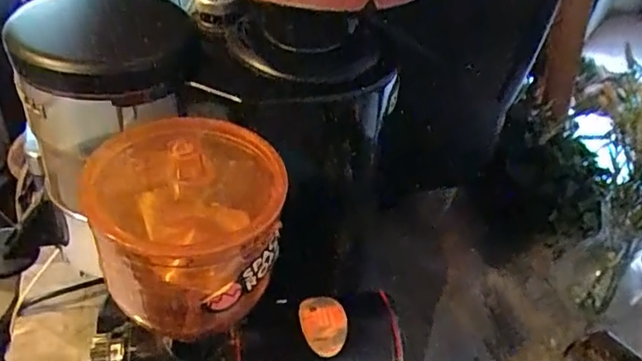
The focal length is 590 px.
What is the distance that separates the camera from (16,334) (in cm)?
60.9

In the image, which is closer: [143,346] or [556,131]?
[143,346]

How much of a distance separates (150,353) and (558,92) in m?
0.75

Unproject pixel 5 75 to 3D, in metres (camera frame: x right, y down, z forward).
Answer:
(-0.604, -0.200, 1.123)

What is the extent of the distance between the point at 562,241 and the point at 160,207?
557mm

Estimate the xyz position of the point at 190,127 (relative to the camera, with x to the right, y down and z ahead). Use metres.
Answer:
(-0.076, -0.031, 0.343)

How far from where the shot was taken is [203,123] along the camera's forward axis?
34.1cm

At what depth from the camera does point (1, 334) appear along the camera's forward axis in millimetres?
640

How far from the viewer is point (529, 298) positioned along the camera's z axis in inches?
29.90

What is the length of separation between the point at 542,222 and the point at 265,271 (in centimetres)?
53.6

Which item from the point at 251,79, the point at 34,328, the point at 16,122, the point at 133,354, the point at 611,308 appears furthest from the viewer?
the point at 16,122

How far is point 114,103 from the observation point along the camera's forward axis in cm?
37.7

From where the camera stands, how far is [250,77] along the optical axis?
1.425ft

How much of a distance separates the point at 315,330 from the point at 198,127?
0.539 ft

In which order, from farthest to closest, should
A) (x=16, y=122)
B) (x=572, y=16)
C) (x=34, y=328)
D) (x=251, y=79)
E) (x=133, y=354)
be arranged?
(x=16, y=122)
(x=572, y=16)
(x=34, y=328)
(x=251, y=79)
(x=133, y=354)

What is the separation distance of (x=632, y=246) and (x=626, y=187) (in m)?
0.07

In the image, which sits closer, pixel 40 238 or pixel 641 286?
pixel 40 238

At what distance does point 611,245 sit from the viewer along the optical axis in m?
0.65

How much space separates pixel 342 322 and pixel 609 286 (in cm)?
40.6

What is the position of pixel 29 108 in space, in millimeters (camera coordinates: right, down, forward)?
(-188, -46, 378)

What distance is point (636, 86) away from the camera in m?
0.64

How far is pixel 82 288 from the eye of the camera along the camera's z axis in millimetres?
635

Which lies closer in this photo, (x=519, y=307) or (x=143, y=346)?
(x=143, y=346)
